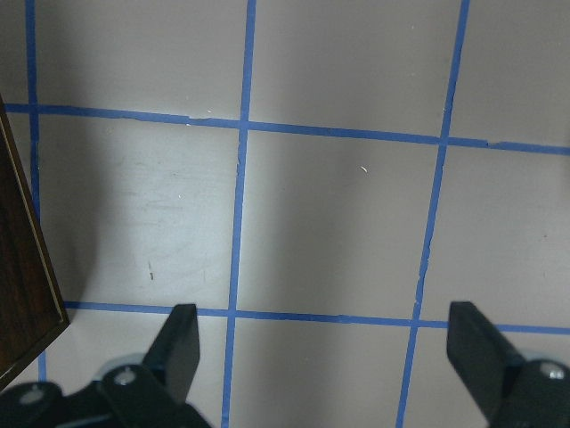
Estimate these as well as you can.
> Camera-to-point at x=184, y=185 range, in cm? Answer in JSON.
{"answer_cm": 48.4}
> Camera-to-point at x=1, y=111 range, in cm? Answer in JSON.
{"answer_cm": 45.3}
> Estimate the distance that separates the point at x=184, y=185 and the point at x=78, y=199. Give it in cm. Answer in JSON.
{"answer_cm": 12.4}
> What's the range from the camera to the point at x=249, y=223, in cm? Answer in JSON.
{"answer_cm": 49.8}
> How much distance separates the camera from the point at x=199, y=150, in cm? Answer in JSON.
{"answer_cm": 47.6}
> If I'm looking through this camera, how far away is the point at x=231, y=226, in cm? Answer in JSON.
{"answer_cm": 49.7}
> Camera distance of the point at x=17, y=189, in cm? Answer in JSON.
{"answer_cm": 46.0}
